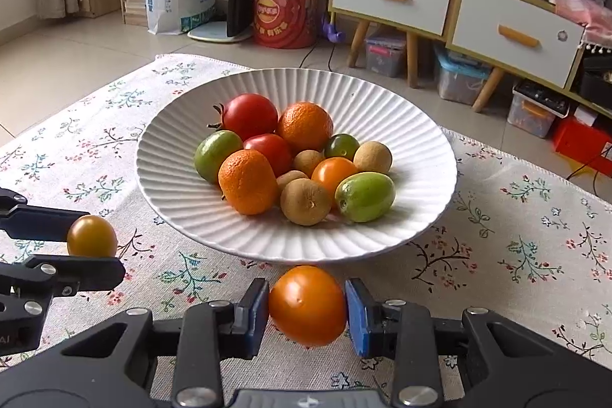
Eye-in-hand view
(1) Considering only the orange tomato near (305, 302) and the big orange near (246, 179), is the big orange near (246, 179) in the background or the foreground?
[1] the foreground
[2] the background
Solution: 2
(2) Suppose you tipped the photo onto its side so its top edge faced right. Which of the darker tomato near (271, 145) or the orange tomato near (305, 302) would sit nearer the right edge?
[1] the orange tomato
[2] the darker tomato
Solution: 2
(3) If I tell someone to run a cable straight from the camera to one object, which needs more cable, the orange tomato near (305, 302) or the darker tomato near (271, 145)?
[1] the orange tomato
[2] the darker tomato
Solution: 2
